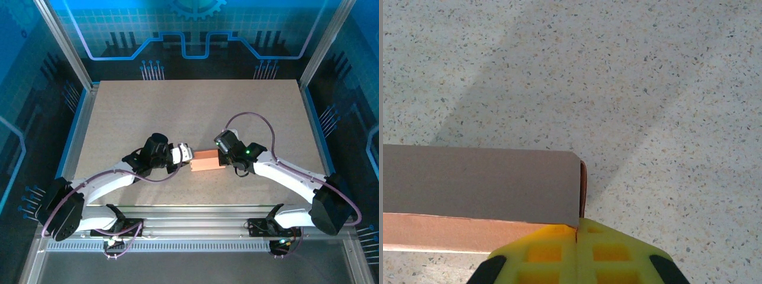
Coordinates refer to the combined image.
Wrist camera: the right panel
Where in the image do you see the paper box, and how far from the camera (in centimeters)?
(478, 177), 9.3 centimeters

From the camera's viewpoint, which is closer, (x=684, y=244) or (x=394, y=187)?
(x=394, y=187)

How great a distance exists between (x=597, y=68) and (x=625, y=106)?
1.78 inches

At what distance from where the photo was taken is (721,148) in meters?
0.208

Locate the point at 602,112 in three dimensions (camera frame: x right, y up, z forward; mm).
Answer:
(27, 29, 213)

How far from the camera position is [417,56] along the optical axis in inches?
8.77

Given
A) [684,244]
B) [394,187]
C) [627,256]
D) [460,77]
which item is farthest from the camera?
[460,77]

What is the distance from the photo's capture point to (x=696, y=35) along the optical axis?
0.223 meters

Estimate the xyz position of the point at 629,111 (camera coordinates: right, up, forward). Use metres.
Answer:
(0.052, 0.030, 0.213)

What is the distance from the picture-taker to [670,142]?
0.209m

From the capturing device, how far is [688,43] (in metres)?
0.222

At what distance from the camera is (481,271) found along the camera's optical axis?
58mm

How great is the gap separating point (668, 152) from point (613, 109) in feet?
0.206

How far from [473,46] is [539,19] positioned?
6.9 cm

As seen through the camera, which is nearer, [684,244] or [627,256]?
[627,256]

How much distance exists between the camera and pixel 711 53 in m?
0.221

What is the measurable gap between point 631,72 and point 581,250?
189 mm

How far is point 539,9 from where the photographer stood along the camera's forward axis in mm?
229
